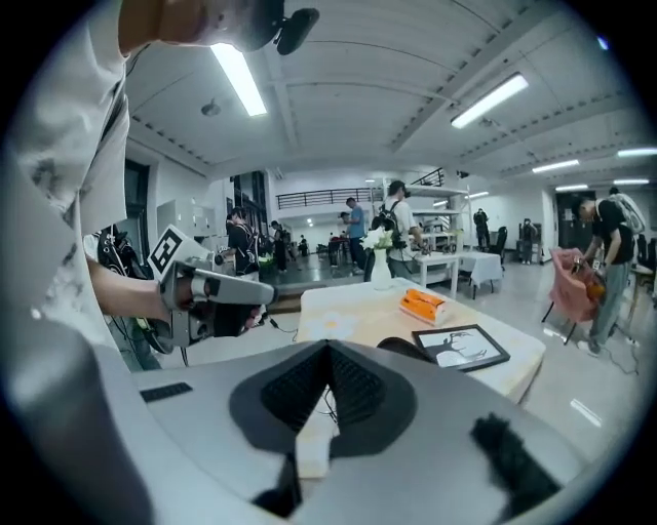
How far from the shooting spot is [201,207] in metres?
1.91

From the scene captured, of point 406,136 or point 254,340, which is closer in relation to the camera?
point 254,340

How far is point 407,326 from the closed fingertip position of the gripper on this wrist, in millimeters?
420

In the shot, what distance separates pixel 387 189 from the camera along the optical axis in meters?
2.21

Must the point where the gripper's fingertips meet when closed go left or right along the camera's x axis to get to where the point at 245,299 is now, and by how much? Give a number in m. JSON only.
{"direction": "left", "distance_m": 0.091}

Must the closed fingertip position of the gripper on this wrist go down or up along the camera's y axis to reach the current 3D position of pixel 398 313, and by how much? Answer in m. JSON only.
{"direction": "down", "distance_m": 0.123}

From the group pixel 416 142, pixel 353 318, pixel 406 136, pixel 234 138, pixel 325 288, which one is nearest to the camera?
pixel 353 318

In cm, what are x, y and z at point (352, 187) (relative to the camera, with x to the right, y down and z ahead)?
(66.9, -230.3, 432.7)

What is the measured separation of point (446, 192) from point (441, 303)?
3.23 m

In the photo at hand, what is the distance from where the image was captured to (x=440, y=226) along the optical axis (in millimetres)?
2597

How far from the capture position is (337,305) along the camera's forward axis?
65.1 cm

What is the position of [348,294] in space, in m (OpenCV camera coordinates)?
(0.090, 0.154, 0.753)

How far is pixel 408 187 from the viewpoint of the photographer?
2.28m

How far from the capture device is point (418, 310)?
44.2 centimetres

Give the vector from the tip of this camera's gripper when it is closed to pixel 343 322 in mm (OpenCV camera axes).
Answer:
(51, 147, 397)

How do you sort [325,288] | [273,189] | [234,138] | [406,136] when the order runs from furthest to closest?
[273,189] → [406,136] → [234,138] → [325,288]

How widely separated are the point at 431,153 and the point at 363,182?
2077 millimetres

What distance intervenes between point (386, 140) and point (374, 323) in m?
3.39

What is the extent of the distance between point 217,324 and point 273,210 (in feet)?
15.27

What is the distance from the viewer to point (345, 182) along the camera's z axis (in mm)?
4274

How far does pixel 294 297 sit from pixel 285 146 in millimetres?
2775

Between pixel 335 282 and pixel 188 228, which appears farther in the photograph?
pixel 335 282

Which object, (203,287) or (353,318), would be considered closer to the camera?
(203,287)

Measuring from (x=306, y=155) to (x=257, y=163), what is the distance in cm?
95.7

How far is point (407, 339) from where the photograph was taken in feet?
1.19

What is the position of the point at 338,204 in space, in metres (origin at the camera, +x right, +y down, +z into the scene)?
(0.229, -1.704, 4.266)

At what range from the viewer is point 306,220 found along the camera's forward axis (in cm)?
449.0
